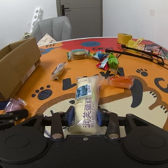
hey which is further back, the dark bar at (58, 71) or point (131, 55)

point (131, 55)

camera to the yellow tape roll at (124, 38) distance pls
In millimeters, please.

Roughly 420mm.

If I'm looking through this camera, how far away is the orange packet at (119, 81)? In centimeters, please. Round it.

About 20cm from the camera.

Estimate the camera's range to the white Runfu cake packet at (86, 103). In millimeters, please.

Estimated at 130mm.

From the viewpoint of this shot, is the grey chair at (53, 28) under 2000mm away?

yep

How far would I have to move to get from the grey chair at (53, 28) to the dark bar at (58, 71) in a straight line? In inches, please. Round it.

About 38in.

